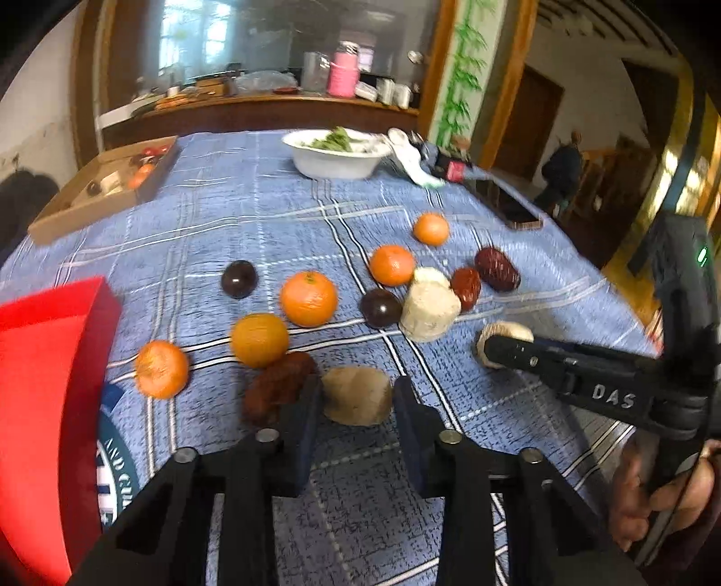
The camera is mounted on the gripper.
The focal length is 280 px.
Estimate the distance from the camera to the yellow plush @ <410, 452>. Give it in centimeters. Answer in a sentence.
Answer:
I can't answer that: there isn't a yellow plush in the photo.
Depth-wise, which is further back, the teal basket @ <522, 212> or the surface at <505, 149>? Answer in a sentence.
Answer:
This photo doesn't show any teal basket.
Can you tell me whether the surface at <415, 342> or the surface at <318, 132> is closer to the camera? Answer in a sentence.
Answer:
The surface at <415, 342> is closer to the camera.
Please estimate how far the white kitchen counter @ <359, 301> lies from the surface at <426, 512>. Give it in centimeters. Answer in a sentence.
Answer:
This photo doesn't show any white kitchen counter.
